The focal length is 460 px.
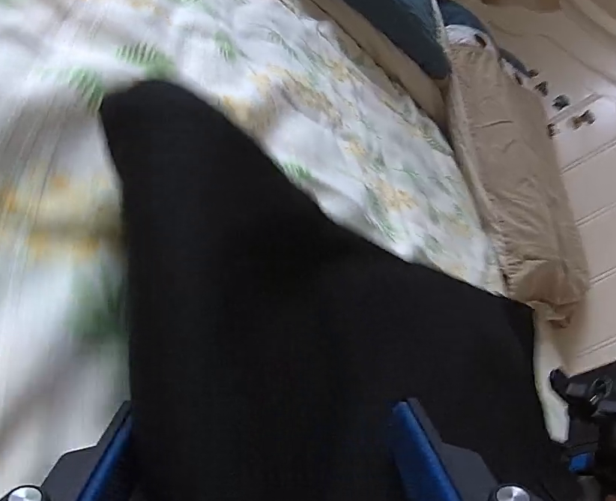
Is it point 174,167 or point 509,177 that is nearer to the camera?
point 174,167

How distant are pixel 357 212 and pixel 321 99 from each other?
11.8cm

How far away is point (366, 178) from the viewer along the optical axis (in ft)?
1.185

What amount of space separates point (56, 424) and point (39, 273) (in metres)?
0.041

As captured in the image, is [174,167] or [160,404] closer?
[160,404]

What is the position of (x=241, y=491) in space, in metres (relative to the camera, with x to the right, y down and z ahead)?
(-0.016, 0.062, 0.106)

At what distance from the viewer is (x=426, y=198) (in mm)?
490

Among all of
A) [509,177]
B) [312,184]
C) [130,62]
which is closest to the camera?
[130,62]

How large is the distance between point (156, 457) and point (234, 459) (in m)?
0.021

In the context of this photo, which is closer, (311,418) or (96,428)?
(96,428)

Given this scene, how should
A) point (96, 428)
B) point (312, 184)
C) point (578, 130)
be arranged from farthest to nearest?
point (578, 130), point (312, 184), point (96, 428)

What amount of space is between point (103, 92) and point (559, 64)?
1.163 metres

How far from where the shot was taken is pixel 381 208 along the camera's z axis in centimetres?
35.3

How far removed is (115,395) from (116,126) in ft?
0.289

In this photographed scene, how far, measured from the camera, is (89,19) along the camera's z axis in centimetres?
17.5

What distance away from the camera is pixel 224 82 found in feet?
0.797

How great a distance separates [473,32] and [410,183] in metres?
0.471

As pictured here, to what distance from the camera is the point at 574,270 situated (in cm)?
71.1

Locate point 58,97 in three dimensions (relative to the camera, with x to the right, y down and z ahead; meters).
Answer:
(-0.085, -0.056, 0.138)

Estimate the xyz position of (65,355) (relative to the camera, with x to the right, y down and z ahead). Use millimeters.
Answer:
(-61, 26, 103)

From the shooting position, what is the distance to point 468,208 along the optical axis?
0.626 m

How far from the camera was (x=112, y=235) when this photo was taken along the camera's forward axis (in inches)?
5.33

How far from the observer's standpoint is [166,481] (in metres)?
0.096
